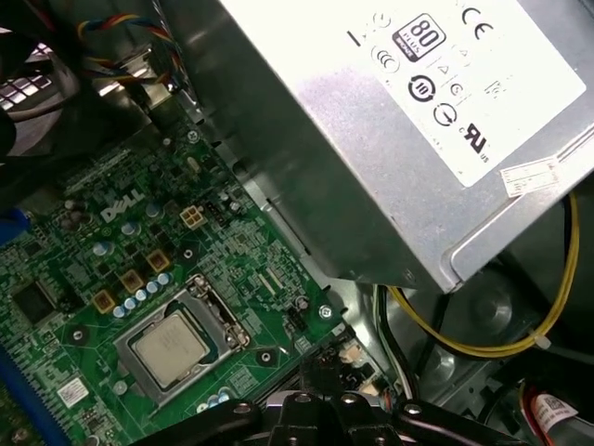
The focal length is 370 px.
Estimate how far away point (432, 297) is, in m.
0.236
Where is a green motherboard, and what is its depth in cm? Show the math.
Location: (158, 302)
Edges: (29, 380), (260, 212)
Size in pixels = sqrt((260 - 29)^2 + (380 - 212)^2) = 286 px
Physical size ≈ 15.7 cm
Depth = focal length * physical size / size in pixels = 370 * 15.7 / 286 = 20.3 cm
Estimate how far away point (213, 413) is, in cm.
10.0
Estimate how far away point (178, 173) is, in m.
0.219
